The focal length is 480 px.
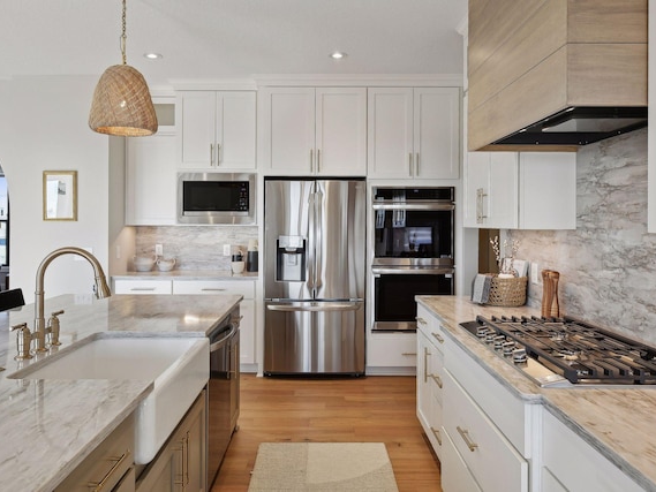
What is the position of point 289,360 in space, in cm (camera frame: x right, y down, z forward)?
(-33, 99, 419)

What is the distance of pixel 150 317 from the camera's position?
2326 mm

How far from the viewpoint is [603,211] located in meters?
2.12

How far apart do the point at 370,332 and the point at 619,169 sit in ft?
8.67

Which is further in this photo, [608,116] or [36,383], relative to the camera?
[608,116]

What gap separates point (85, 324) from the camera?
2.14 metres

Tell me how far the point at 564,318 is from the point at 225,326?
5.51 ft

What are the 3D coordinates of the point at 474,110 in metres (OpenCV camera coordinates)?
(0.71, -0.66, 2.35)

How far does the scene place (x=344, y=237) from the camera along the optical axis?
418 centimetres

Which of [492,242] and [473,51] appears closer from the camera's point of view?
[473,51]

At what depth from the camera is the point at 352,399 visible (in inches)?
147

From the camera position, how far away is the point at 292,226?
417 centimetres

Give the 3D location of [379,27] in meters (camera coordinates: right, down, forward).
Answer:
(0.34, -1.44, 3.18)

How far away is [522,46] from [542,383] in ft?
3.92

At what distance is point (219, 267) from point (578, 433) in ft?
13.4

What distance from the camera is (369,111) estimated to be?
4251 millimetres

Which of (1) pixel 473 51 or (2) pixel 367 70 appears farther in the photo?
(2) pixel 367 70

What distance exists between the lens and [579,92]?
1.49 meters

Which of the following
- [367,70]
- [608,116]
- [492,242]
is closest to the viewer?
[608,116]

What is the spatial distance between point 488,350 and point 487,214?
3.68 feet

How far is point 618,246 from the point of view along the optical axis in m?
2.00

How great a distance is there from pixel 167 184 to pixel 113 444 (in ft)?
12.2

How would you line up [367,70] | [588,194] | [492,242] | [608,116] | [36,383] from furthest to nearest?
1. [367,70]
2. [492,242]
3. [588,194]
4. [608,116]
5. [36,383]
